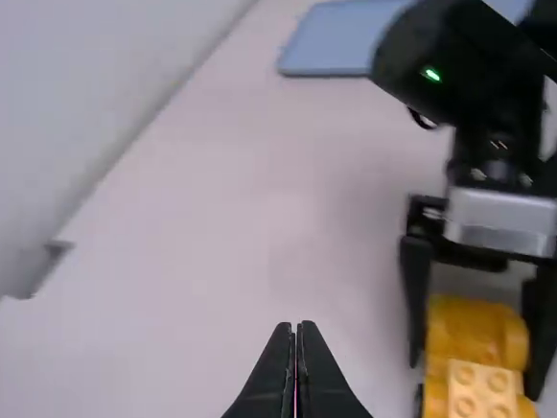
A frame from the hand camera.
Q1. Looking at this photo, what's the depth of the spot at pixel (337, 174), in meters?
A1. 0.382m

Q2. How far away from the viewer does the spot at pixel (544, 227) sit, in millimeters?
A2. 149mm

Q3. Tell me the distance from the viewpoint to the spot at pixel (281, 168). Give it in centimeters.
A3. 40.4cm

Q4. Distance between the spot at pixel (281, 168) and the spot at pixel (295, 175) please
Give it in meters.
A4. 0.021m

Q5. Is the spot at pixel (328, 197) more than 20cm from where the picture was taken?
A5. yep

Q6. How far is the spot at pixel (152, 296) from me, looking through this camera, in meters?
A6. 0.320m

